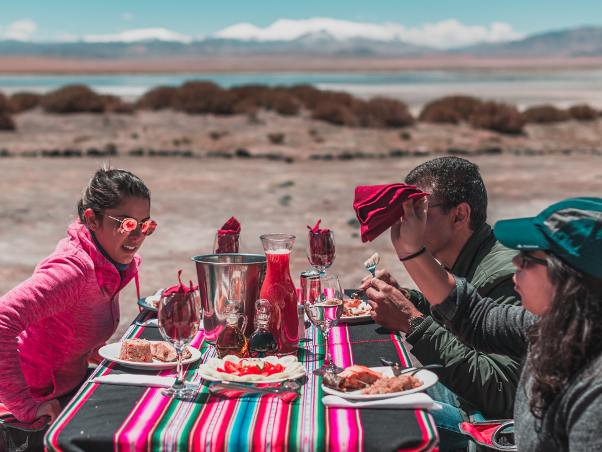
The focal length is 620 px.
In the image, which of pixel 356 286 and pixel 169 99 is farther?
pixel 169 99

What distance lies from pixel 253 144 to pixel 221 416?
20.6 meters

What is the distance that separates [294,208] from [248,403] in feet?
29.7

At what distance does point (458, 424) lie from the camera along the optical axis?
2521 mm

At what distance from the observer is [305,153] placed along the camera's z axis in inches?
775

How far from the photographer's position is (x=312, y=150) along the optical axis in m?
20.6

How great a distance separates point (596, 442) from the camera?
1.35 meters

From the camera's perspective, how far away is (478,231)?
2745 millimetres

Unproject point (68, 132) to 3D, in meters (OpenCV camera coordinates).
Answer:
(-9.71, -3.92, 25.75)

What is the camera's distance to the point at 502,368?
226 centimetres

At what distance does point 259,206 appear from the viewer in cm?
1097

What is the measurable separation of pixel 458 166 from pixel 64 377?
188 centimetres

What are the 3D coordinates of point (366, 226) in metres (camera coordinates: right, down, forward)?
(0.22, 0.00, 2.10)

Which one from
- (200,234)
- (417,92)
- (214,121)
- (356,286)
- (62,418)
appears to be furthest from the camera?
(417,92)

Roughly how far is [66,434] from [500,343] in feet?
4.34

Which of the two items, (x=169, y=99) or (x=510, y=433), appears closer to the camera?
(x=510, y=433)

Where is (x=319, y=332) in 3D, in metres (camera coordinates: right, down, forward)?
(0.07, 0.43, 2.49)

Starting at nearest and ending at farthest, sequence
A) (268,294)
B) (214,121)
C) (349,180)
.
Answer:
1. (268,294)
2. (349,180)
3. (214,121)

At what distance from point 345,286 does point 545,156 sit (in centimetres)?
1404

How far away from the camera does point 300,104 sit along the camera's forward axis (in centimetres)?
3513

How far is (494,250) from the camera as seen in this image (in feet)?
8.52

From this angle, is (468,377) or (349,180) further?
(349,180)

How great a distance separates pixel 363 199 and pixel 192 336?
2.44 feet
